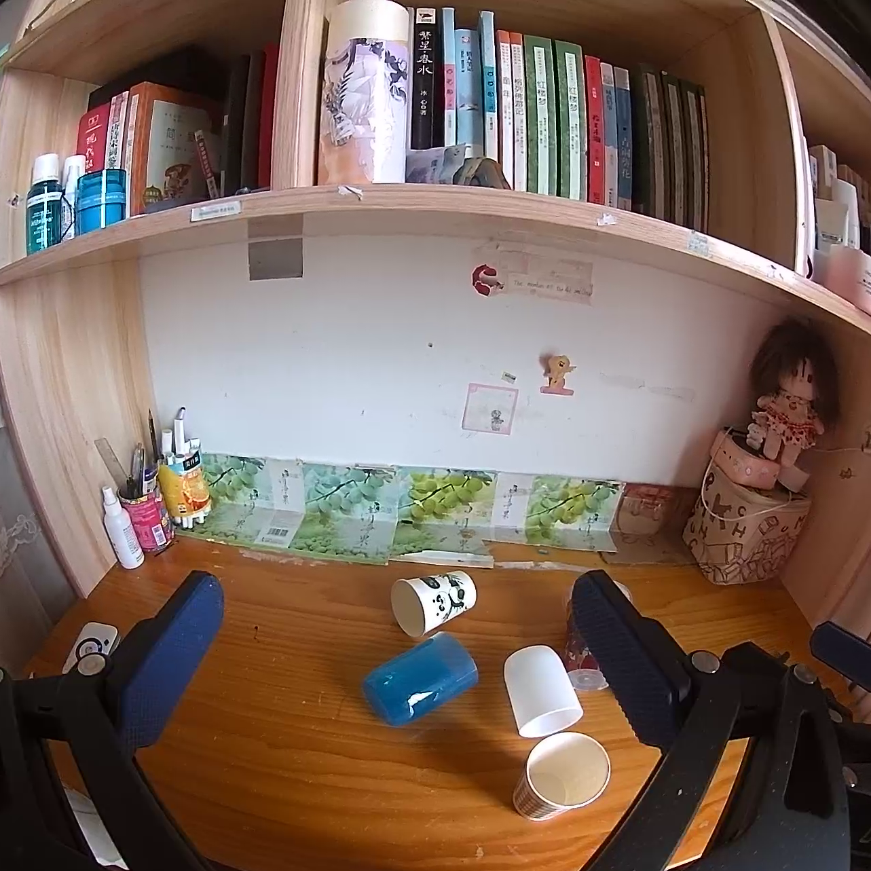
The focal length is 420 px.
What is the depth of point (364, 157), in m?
0.219
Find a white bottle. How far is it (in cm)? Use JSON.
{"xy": [125, 530], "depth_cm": 50.1}
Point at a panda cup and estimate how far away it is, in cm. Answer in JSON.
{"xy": [435, 601], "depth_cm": 43.7}
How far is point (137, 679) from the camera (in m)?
0.064
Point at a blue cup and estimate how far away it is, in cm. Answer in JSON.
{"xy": [420, 679], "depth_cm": 34.6}
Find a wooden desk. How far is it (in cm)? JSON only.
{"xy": [291, 768], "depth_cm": 29.8}
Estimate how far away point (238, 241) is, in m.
0.493
